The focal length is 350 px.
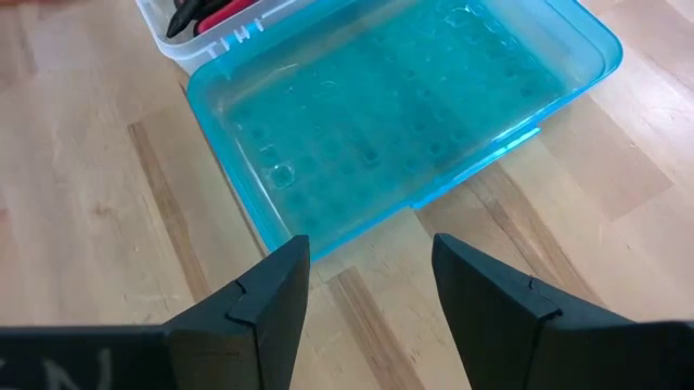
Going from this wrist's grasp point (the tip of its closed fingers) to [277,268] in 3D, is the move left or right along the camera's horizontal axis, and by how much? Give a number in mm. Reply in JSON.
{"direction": "left", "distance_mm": 26}

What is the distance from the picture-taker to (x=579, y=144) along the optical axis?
0.204 meters

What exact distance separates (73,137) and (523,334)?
277 millimetres

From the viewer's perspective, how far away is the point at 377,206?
0.201 metres

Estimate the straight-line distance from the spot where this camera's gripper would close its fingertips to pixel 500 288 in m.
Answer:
0.043

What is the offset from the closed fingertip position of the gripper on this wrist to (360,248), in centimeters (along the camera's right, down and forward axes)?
(-0.2, 1.2, 8.6)

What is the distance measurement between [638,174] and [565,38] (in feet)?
0.303

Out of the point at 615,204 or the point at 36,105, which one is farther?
the point at 36,105

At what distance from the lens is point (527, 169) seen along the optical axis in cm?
20.2

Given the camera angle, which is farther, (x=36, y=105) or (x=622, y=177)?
(x=36, y=105)

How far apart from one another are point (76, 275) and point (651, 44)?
37.6 centimetres

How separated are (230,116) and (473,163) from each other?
148mm

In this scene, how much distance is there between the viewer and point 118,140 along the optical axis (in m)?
0.228

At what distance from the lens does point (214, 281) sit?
7.71 inches

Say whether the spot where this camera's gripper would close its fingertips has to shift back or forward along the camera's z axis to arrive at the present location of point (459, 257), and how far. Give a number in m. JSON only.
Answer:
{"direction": "back", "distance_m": 0.021}

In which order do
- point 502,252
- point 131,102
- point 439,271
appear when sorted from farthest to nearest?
1. point 131,102
2. point 502,252
3. point 439,271

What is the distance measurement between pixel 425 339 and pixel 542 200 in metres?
0.100

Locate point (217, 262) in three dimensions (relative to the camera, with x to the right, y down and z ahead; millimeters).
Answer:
(-72, 39, 199)

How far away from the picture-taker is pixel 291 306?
0.080m

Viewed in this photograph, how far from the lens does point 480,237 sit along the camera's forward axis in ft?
0.632

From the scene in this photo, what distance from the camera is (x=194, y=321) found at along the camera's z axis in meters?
0.058

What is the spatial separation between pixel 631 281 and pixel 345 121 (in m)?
0.177

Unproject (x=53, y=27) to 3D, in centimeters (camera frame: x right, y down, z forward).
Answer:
(-21.8, -12.4, 26.1)

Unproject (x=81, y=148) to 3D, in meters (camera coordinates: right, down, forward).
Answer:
(-0.172, -0.029, 0.228)

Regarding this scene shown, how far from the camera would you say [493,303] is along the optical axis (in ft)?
0.240

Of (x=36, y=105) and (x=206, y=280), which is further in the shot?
(x=36, y=105)

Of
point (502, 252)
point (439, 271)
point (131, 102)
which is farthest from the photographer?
point (131, 102)
